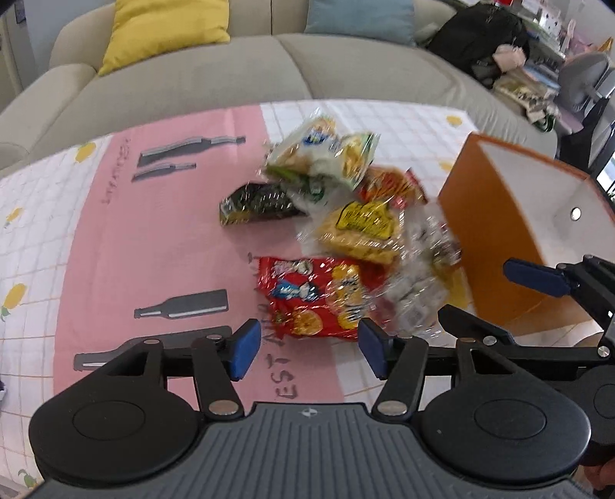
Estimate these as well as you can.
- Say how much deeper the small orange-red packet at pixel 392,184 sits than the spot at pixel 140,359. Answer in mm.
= 242
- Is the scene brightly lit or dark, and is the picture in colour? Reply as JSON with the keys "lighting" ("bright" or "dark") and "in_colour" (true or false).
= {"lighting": "bright", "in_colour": true}
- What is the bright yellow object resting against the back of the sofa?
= It is a yellow cushion.
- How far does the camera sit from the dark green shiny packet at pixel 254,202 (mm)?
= 299
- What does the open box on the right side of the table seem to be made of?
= It seems to be made of brown cardboard with a white inside.
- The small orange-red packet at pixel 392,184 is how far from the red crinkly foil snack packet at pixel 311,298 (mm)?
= 173
